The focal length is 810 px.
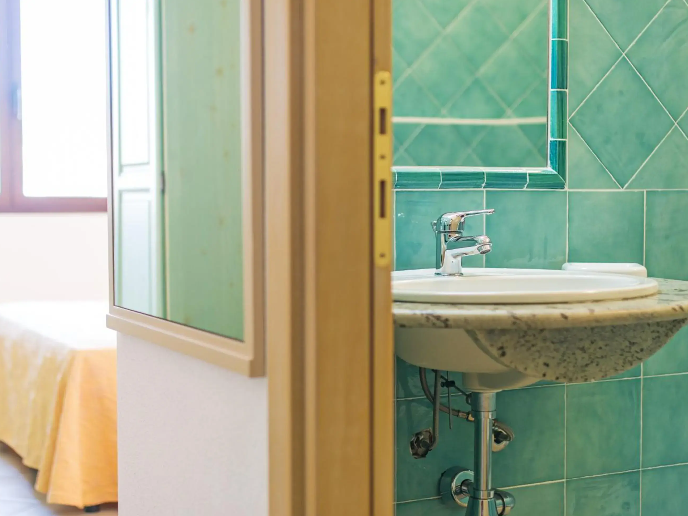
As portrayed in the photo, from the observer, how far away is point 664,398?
2.10 meters

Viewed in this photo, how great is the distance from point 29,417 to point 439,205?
1993 mm

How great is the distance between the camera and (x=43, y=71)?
4.89 meters

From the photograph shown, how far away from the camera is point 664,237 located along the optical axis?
2085 millimetres

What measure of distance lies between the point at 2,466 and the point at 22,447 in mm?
259

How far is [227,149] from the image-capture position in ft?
3.55

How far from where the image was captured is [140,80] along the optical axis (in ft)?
4.82

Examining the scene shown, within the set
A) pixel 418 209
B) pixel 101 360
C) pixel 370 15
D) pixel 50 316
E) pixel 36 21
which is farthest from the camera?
pixel 36 21

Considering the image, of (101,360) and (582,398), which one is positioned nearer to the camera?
(582,398)

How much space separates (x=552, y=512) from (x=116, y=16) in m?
1.51

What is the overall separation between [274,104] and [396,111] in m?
0.91

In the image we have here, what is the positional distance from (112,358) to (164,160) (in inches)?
63.5

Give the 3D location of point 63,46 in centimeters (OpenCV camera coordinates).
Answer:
(-169, -128, 494)

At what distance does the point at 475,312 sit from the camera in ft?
3.90

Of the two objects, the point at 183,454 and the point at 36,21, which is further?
the point at 36,21

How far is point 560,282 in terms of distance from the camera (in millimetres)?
1712

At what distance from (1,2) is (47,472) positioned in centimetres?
308

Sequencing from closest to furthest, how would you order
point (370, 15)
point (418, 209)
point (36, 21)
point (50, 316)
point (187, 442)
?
1. point (370, 15)
2. point (187, 442)
3. point (418, 209)
4. point (50, 316)
5. point (36, 21)

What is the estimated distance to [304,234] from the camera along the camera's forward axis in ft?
2.97

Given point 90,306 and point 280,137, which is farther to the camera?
point 90,306

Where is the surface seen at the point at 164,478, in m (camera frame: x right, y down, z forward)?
(-0.30, 0.37, 1.37)

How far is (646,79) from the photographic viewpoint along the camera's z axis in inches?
80.1

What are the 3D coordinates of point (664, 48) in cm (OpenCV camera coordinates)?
(81, -53, 205)
